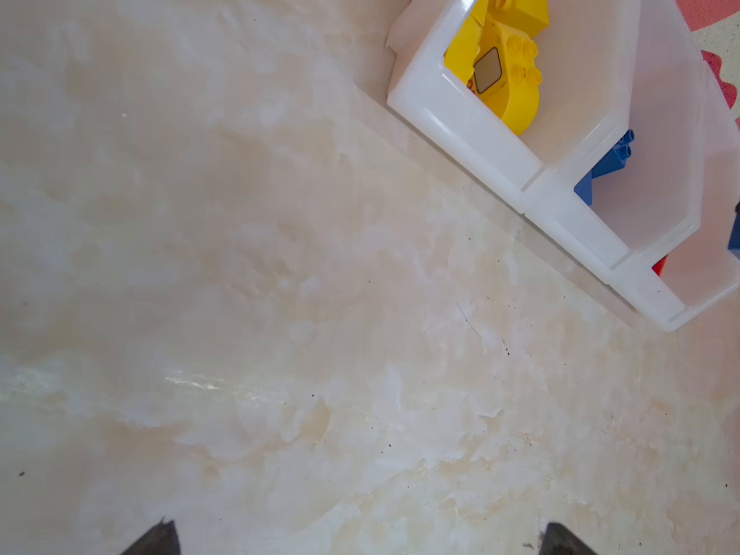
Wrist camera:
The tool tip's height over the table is 9.4cm.
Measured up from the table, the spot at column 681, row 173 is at 7.3cm.
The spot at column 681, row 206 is 7.5cm above the table.
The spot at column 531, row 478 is 0.0cm above the table.
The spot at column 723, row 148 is 6.8cm above the table.
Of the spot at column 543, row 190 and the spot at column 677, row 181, the spot at column 543, row 190 is lower.
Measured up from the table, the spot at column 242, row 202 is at 0.0cm.
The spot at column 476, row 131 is 3.9cm above the table.
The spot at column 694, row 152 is 7.8cm above the table.
